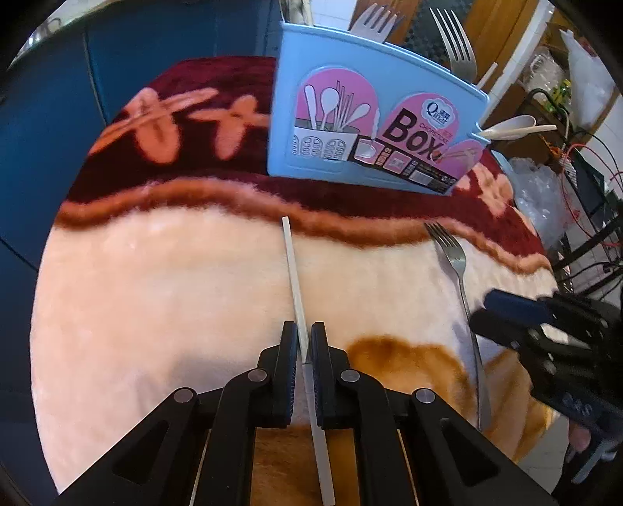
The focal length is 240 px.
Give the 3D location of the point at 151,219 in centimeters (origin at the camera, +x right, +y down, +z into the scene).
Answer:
(-10.5, -3.2, 13.6)

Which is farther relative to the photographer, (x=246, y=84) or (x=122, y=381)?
(x=246, y=84)

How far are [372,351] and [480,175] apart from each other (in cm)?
29.8

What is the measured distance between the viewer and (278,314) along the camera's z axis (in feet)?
0.417

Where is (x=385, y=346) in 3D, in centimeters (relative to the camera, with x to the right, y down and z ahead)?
(4.6, 4.7, 13.0)

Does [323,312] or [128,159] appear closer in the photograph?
[323,312]

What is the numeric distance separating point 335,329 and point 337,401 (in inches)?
2.34

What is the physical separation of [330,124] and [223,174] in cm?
8.5

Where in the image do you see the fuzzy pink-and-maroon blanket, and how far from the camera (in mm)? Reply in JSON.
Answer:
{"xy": [156, 292], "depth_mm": 118}

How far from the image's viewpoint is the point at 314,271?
0.463 ft

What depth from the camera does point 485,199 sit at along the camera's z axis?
0.222m

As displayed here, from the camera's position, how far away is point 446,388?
0.124 m

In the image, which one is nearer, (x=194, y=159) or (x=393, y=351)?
(x=393, y=351)

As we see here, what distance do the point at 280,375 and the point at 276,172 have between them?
0.146 meters

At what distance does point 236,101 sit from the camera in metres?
0.211

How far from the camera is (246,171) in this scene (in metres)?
0.168

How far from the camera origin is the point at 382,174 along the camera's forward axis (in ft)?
0.572

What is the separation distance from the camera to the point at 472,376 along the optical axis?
0.424 ft
